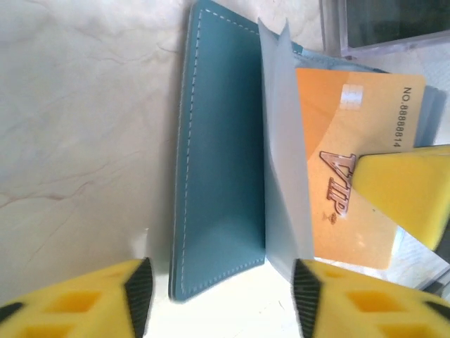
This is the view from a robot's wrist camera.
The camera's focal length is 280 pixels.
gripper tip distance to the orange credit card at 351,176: 7.3 cm.
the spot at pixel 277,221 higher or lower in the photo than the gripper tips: Higher.
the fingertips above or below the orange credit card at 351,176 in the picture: Below.
